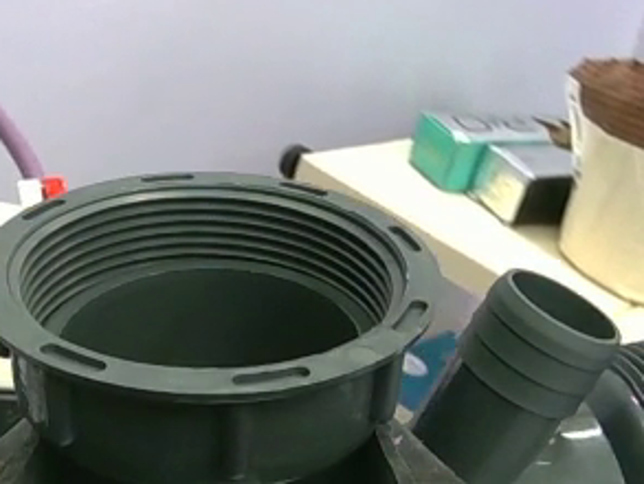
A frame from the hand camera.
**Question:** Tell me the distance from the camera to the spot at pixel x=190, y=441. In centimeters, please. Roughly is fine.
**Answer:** 11

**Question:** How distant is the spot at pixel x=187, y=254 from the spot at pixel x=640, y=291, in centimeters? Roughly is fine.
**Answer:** 42

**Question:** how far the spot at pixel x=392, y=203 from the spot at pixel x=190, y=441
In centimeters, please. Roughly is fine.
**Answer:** 47

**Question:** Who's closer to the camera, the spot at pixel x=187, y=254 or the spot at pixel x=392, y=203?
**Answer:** spot at pixel x=187, y=254

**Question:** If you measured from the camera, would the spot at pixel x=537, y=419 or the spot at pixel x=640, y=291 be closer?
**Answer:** spot at pixel x=537, y=419

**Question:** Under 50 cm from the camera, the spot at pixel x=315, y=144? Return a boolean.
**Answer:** false

